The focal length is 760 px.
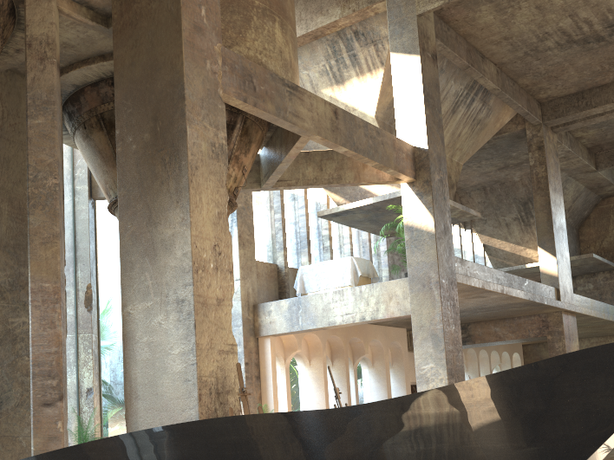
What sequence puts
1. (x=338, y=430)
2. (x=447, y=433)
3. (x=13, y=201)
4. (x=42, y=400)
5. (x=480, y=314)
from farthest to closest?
(x=480, y=314) > (x=13, y=201) > (x=42, y=400) > (x=338, y=430) > (x=447, y=433)

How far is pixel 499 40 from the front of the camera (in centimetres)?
1722

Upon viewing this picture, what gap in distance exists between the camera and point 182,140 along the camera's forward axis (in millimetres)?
7933

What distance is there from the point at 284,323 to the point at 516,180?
12464 mm

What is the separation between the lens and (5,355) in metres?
9.63

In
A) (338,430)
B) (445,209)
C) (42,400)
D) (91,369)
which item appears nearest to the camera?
(338,430)

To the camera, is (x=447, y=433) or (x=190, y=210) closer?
(x=447, y=433)

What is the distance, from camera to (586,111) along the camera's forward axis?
65.8ft

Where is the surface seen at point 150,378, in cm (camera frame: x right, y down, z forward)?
(-161, 152, 769)

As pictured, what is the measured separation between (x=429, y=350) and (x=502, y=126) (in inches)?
363

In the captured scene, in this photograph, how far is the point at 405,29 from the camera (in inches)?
584

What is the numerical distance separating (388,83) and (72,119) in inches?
291

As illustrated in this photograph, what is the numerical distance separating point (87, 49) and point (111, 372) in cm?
4524

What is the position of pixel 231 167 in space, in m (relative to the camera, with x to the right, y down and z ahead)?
(-1.12, -0.91, 11.50)

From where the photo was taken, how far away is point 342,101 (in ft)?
55.6

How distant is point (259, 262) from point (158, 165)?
9120 millimetres

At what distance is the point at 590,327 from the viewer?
78.6 ft

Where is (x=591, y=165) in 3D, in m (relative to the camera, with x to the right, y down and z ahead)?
(8.84, -1.94, 24.56)

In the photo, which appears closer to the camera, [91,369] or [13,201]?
[13,201]

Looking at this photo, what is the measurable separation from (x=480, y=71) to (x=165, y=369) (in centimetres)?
1221

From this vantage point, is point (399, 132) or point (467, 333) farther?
point (467, 333)

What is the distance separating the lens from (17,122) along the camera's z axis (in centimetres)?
1047

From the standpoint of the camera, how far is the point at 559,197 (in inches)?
821
